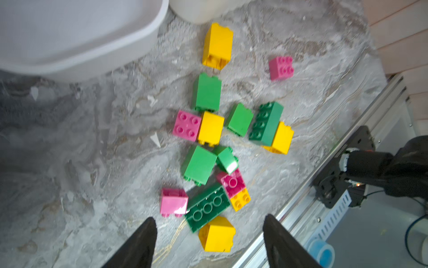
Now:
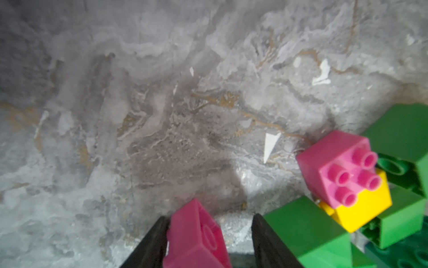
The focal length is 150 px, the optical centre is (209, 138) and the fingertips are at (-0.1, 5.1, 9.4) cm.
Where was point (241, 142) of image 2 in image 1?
[143, 148]
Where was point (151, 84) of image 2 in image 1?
[91, 157]
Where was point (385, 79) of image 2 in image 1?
[179, 79]
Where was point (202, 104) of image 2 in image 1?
[115, 148]
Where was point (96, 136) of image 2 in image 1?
[85, 191]
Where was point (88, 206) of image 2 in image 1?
[102, 221]
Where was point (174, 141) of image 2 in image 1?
[115, 169]
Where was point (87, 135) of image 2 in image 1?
[81, 193]
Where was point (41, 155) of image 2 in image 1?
[70, 215]
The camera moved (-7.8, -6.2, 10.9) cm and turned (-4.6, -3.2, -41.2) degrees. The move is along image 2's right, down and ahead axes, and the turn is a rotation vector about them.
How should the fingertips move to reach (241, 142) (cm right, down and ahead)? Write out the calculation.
In image 1: (143, 148)
Lens distortion: small
Without the rotation = (143, 148) rotated by (4.6, 3.2, 41.2) degrees = (165, 94)
Parallax in x = 165 - 241 = -76 px
Pixels from centre = 165 - 209 = -44 px
Depth = (focal length × move right - pixels from centre × move ahead) / parallax = (150 × (-7.8) - (-44) × 10.9) / (-76) = (-1170 - (-479.6)) / (-76) = -690.4 / (-76) = 9.1 cm
Right of the camera = (x - centre x) × depth / focal length = (241 - 209) × 9.1 / 150 = 1.9 cm
Down from the camera = (y - centre y) × depth / focal length = (142 - 138) × 9.1 / 150 = 0.2 cm
From the fingertips = (right, down, depth) - fingertips = (1.9, 0.2, 9.1) - (-0.1, 5.1, 9.4) = (2.0, -4.9, -0.3) cm
Between the fingers? no
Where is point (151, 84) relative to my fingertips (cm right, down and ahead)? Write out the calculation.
In image 1: (91, 157)
Lens distortion: small
Without the rotation = (91, 157) rotated by (4.6, 3.2, 41.2) degrees = (122, 68)
Parallax in x = 122 - 151 = -29 px
Pixels from centre = 122 - 209 = -87 px
Depth = (focal length × move right - pixels from centre × move ahead) / parallax = (150 × (-7.8) - (-87) × 10.9) / (-29) = (-1170 - (-948.3)) / (-29) = -221.7 / (-29) = 7.6 cm
Right of the camera ≈ -2.9 cm
Down from the camera ≈ -2.6 cm
From the fingertips = (right, down, depth) - fingertips = (-2.9, -2.6, 7.6) - (-0.1, 5.1, 9.4) = (-2.8, -7.7, -1.8) cm
Between the fingers? no
